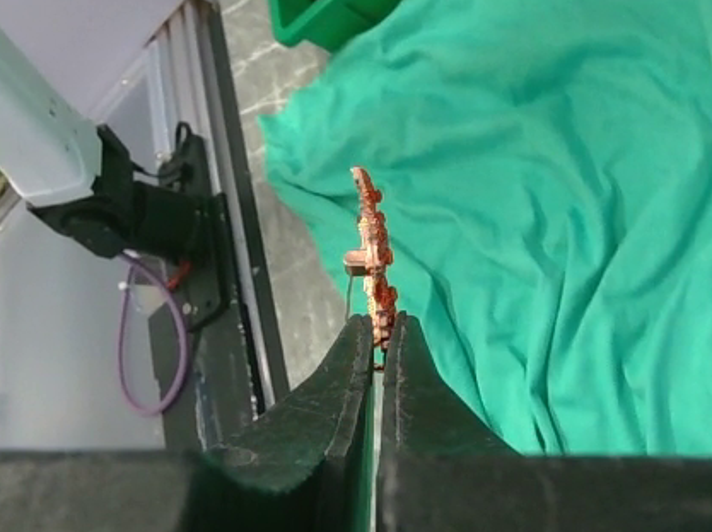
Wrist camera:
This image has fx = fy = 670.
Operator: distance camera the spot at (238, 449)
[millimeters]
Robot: 79 millimeters.
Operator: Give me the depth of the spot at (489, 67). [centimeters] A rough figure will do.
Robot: 42 centimeters.
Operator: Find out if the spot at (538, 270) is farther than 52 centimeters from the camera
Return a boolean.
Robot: False
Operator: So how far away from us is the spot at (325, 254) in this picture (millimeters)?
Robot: 508 millimeters.
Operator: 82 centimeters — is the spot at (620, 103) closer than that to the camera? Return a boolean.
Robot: True
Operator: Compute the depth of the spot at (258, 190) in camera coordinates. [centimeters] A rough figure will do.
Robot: 60 centimeters.
